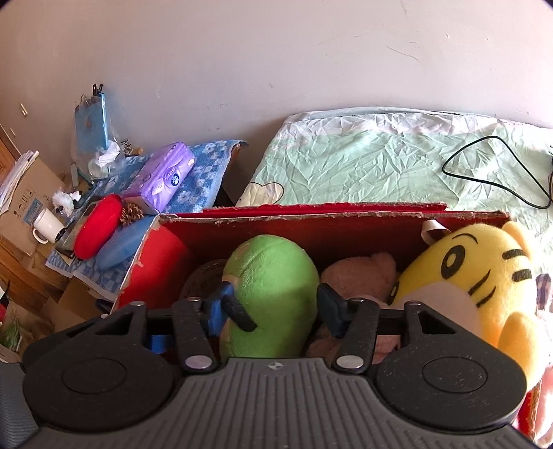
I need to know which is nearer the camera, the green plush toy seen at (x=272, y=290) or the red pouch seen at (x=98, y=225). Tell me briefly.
Looks like the green plush toy.
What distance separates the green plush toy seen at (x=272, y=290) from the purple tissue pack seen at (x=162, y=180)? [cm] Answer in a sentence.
That's roughly 38.8 cm.
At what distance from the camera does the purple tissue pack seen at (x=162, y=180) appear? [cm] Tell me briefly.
Somewhere near 45.1 cm.
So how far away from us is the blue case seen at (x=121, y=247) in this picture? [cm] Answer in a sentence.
It's about 39.2 cm away.
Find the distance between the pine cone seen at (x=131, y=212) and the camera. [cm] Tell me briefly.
45.6 cm from the camera.
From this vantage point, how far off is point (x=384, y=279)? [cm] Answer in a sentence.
Point (x=384, y=279) sits about 16.0 cm away.
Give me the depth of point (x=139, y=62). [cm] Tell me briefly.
50.4 cm.
